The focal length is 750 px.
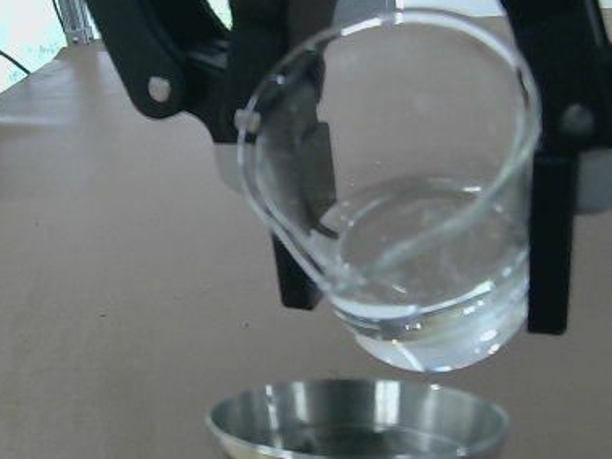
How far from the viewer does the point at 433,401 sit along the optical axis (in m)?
0.130

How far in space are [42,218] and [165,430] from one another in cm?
30.8

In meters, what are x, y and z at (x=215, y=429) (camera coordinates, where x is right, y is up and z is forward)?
(-0.013, -0.028, 0.103)

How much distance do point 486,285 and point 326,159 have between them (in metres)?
0.040

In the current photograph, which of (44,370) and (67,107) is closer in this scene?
(44,370)

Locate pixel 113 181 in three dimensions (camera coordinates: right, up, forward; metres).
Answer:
(-0.171, 0.042, 0.671)

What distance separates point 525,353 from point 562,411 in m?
0.047

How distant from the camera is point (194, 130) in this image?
2.556ft

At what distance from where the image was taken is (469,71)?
14.2 centimetres

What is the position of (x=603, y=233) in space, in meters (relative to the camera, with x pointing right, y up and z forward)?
(0.196, -0.003, 0.502)

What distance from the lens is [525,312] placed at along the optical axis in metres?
0.151

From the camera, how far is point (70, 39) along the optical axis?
121.0cm

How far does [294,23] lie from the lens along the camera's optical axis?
14.6cm

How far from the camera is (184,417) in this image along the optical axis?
370 mm

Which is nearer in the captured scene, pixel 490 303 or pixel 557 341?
pixel 490 303

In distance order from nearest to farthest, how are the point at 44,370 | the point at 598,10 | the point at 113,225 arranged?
the point at 598,10, the point at 44,370, the point at 113,225

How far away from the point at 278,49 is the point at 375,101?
0.070 ft

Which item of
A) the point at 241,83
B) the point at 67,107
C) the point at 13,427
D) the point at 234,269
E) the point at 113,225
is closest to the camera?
the point at 241,83

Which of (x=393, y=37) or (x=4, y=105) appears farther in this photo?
(x=4, y=105)

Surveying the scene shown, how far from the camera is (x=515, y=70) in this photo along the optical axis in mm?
138

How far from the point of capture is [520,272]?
0.146 meters

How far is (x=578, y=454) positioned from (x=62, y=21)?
1092 millimetres
